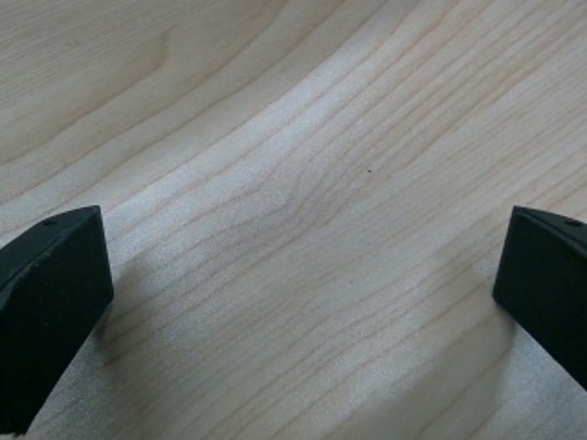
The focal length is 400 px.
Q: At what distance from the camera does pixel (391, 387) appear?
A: 11.6 centimeters
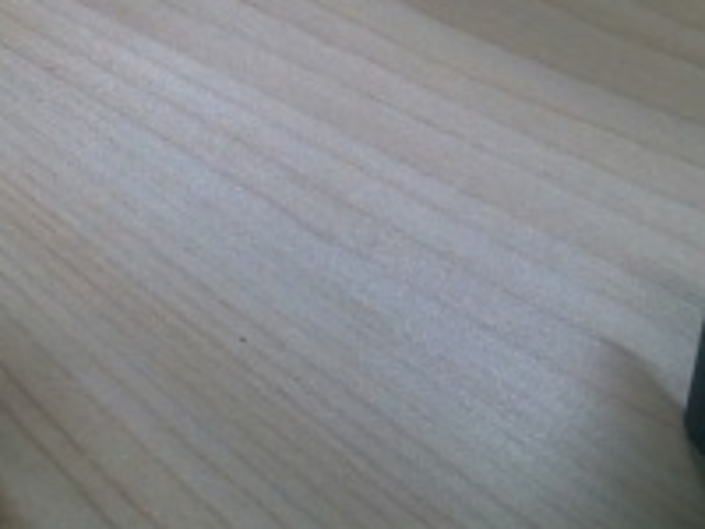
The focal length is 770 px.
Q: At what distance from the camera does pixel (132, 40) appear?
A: 14.6 centimeters
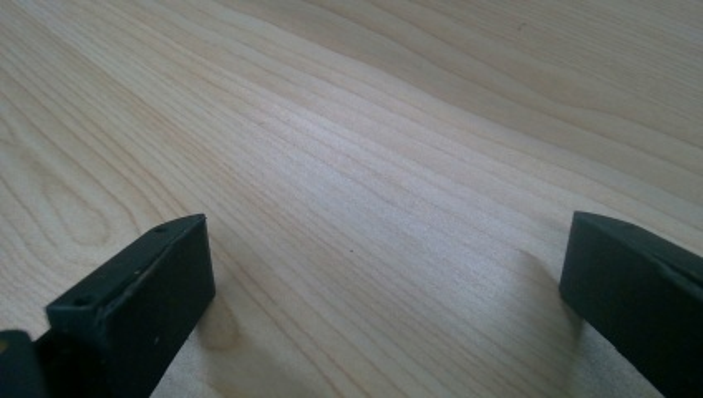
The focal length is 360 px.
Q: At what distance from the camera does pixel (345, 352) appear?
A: 10.9 centimeters
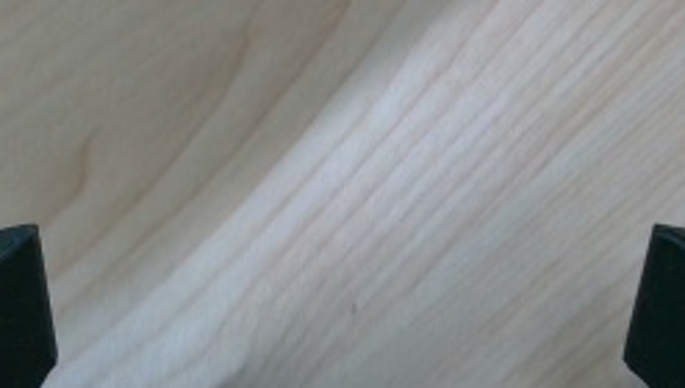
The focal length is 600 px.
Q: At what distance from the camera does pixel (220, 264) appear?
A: 15.2 centimeters
